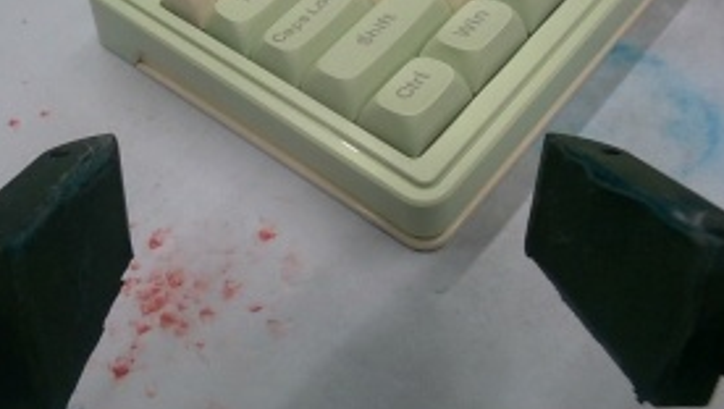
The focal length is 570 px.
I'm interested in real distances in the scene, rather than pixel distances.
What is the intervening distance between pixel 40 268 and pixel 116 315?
7.9 cm

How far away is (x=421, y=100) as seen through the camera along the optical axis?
13.1 centimetres

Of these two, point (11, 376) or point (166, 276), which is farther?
point (166, 276)

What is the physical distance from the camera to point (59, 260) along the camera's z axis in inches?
3.03

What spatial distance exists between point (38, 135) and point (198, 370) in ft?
0.35

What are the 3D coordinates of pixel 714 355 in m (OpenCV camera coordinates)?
(0.047, 0.020, 0.081)

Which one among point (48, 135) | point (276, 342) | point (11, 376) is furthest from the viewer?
point (48, 135)

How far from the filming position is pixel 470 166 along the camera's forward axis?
0.13 m

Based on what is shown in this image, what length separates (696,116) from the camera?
0.505 ft

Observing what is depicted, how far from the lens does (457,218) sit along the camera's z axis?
14.2cm

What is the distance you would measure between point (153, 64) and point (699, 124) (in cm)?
15.8

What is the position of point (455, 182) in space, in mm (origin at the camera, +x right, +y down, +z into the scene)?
(20, -5, 130)

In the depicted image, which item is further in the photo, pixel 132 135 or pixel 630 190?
pixel 132 135

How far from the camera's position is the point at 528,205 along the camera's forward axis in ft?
0.48

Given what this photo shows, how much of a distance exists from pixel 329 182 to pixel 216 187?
35 millimetres

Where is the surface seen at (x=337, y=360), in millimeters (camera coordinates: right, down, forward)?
(-6, 36, 132)

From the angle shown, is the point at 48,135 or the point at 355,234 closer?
the point at 355,234

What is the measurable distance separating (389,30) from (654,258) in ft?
0.28

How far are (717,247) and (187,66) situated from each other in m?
0.14

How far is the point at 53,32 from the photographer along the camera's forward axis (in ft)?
0.69

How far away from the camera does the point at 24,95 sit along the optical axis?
19.5 centimetres

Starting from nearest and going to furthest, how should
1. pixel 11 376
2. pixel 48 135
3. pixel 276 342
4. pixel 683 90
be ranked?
pixel 11 376 < pixel 276 342 < pixel 683 90 < pixel 48 135

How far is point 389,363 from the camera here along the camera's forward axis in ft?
0.43
